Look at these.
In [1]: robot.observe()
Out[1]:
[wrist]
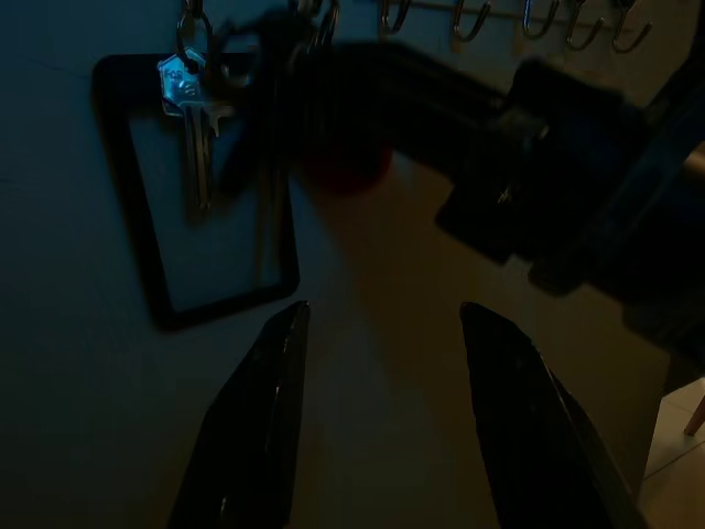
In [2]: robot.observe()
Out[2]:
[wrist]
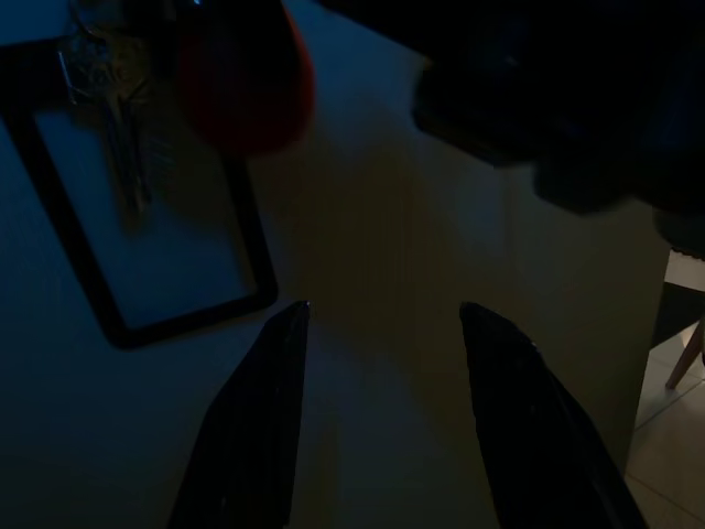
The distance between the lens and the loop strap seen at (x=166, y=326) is 18.7 cm.
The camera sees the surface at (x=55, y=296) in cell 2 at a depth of 16.7 cm.
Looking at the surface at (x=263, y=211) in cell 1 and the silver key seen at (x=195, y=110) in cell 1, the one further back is the surface at (x=263, y=211) in cell 1.
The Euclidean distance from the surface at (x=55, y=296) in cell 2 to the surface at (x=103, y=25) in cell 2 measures 9.8 cm.
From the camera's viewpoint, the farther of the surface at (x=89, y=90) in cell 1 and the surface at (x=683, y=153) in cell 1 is the surface at (x=89, y=90) in cell 1.
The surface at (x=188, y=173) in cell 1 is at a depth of 15.3 cm.
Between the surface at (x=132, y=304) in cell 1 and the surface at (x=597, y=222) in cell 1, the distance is 14.8 cm.
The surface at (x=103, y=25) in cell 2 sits 14.7 cm from the camera.
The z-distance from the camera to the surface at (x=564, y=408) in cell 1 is 7.2 cm.
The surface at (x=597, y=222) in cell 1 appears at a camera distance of 11.1 cm.
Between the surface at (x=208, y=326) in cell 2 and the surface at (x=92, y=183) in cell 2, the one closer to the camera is the surface at (x=92, y=183) in cell 2.
